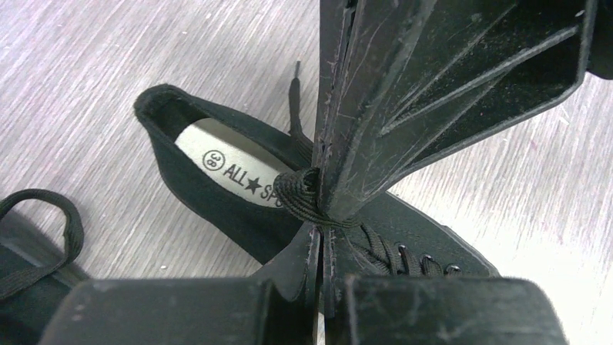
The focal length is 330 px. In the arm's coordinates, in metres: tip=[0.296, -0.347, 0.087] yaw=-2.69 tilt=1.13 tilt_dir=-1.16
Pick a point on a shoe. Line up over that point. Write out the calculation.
Shoe: pixel (39, 277)
Where the gripper would land: (319, 226)
Offset right in the image ~ -0.137 m
Offset up in the image ~ -0.023 m
Image right, in the arm's axes = (cos(yaw), sin(yaw)) = (cos(-2.69), sin(-2.69)) = (-0.900, -0.436)
Image up, in the arm's axes = (-sin(yaw), cos(yaw)) = (0.436, -0.900)
Move = offset right * image right + offset up * image up = -0.137 * (-0.900, -0.436) + (-0.023) * (0.436, -0.900) = (0.113, 0.080) m
Goal = tip + move = (0.296, -0.347) + (0.113, 0.080) = (0.409, -0.267) m
Length of the move = sqrt(0.113**2 + 0.080**2) = 0.138 m
Lined up to begin with (within 0.02 m)? 0.138 >= 0.02, so no
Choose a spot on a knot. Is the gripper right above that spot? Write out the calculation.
Knot: pixel (296, 185)
Where the gripper would land: (319, 226)
Offset right in the image ~ -0.010 m
Offset up in the image ~ 0.006 m
Image right, in the arm's axes = (cos(yaw), sin(yaw)) = (cos(-2.69), sin(-2.69)) = (-0.900, -0.436)
Image up, in the arm's axes = (-sin(yaw), cos(yaw)) = (0.436, -0.900)
Move = offset right * image right + offset up * image up = -0.010 * (-0.900, -0.436) + 0.006 * (0.436, -0.900) = (0.012, -0.001) m
Goal = tip + move = (0.296, -0.347) + (0.012, -0.001) = (0.308, -0.348) m
Length of the move = sqrt(0.012**2 + (-0.001)**2) = 0.012 m
Lined up (within 0.02 m)? 0.012 < 0.02, so yes
